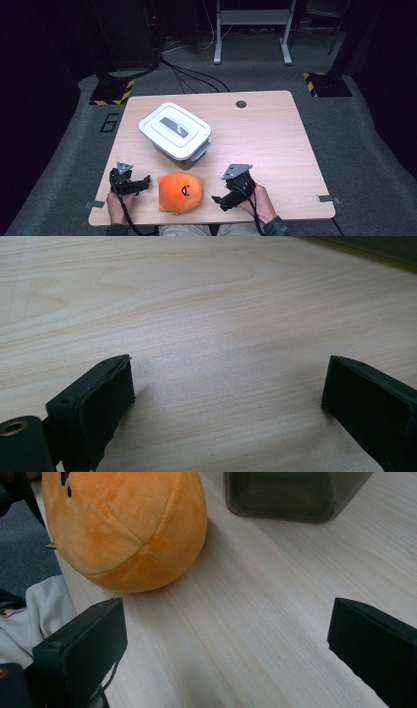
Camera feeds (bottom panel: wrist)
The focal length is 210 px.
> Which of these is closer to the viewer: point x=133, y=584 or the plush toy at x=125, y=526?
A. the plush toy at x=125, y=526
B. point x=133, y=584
A
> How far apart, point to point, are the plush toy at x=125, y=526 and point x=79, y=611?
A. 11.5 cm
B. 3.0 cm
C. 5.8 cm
A
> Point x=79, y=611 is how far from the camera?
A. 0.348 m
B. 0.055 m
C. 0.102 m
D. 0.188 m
D
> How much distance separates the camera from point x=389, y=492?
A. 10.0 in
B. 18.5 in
A
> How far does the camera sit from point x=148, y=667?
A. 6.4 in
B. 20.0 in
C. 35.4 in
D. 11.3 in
A
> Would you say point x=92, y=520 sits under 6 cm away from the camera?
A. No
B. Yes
A
